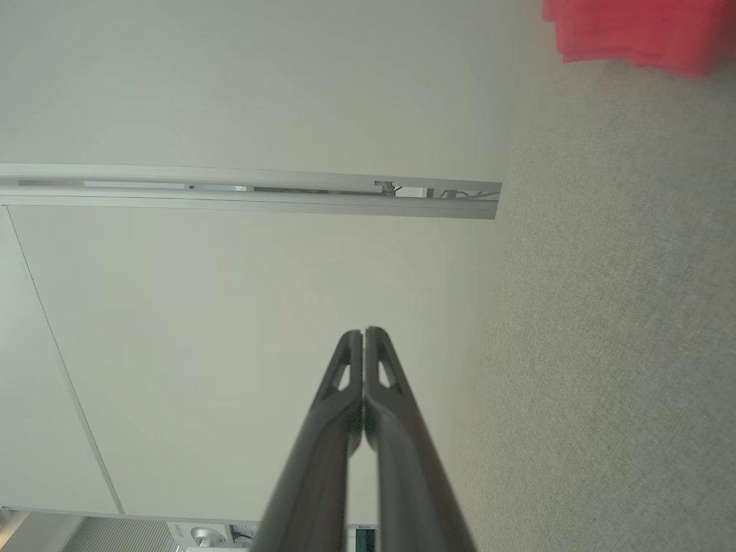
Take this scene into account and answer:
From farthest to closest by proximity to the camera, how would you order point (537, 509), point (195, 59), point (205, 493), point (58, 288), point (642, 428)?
1. point (205, 493)
2. point (58, 288)
3. point (195, 59)
4. point (537, 509)
5. point (642, 428)

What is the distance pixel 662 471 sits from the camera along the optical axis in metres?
0.164

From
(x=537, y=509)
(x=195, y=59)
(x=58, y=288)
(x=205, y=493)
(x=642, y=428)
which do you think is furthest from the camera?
(x=205, y=493)

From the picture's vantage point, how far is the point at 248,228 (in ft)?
2.474

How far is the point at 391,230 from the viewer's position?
75.6 centimetres

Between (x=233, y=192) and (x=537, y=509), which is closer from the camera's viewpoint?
(x=537, y=509)

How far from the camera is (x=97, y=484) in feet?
3.142

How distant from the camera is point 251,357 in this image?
2.758ft

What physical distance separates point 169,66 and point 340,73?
0.946 feet

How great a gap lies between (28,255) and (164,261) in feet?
0.948

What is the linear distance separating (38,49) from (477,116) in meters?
0.760

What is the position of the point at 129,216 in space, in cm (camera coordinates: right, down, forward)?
(-47.1, -11.7, 74.5)

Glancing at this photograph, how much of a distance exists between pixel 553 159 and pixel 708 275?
0.166 m

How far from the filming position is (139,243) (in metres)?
0.762

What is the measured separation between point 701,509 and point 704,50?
18.8cm

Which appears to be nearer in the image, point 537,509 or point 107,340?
point 537,509

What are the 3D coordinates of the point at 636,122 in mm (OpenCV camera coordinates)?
(143, -82, 206)

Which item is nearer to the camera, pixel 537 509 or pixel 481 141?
pixel 537 509

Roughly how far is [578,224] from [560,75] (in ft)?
0.425

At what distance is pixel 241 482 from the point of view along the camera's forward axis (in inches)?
37.55

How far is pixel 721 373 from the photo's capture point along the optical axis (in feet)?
0.473

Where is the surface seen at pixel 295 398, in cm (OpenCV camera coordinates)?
(-17.1, 28.9, 87.2)

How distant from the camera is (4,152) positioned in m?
0.697
